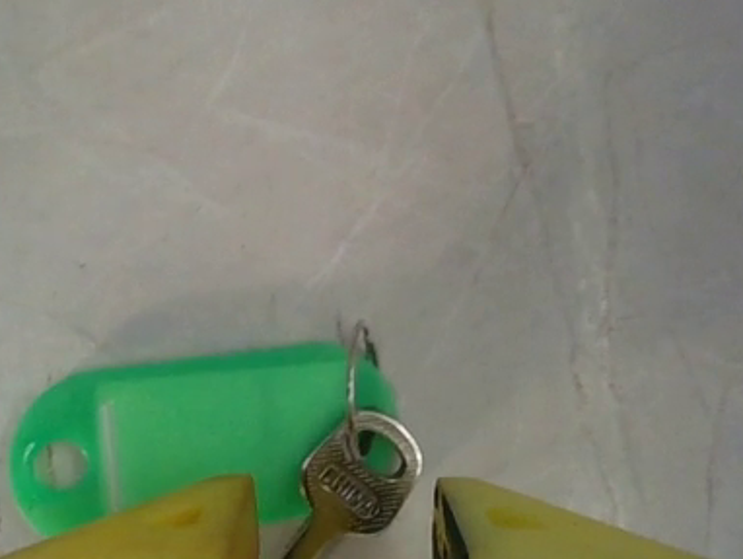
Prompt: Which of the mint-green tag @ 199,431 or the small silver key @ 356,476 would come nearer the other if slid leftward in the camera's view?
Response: the small silver key

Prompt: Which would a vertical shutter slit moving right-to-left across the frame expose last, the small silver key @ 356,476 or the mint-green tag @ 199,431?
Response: the mint-green tag

